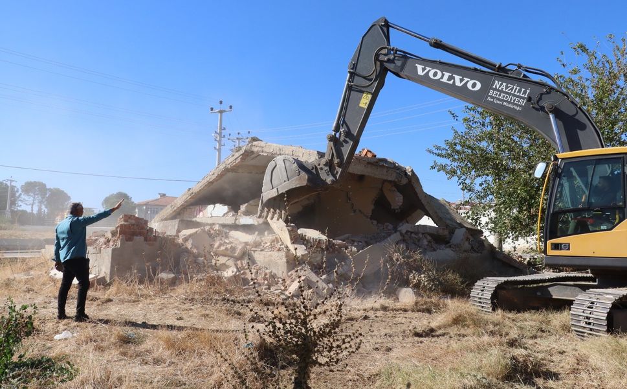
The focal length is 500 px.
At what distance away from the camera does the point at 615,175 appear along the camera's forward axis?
6.06 meters

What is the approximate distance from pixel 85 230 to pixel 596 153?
21.5 ft

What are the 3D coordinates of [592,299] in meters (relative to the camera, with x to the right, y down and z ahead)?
(3.35, 1.26, 5.97)

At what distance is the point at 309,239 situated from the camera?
364 inches

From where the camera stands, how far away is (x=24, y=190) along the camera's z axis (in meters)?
78.2

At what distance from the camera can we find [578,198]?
20.7 feet

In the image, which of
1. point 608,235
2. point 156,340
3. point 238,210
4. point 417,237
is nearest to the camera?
point 156,340

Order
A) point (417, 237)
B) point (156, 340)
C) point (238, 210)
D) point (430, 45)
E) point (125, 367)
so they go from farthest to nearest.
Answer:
point (238, 210), point (417, 237), point (430, 45), point (156, 340), point (125, 367)

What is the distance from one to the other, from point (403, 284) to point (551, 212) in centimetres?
330

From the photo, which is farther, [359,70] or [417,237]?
[417,237]

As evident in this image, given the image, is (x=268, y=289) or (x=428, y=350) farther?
(x=268, y=289)

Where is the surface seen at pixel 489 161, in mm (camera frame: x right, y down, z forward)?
(4186, -793, 11836)

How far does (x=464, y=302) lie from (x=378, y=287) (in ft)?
4.88

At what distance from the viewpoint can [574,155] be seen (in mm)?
6336

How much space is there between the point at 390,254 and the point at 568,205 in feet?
12.1

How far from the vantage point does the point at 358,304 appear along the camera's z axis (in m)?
7.81

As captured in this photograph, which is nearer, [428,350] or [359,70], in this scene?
[428,350]

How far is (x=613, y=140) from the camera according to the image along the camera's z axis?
34.4 feet

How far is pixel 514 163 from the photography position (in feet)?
37.3

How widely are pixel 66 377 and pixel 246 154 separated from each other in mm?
8848

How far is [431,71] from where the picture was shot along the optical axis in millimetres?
7938

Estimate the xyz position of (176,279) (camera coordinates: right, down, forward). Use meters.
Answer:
(-2.46, 1.52, 8.94)

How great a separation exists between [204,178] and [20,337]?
9.36m
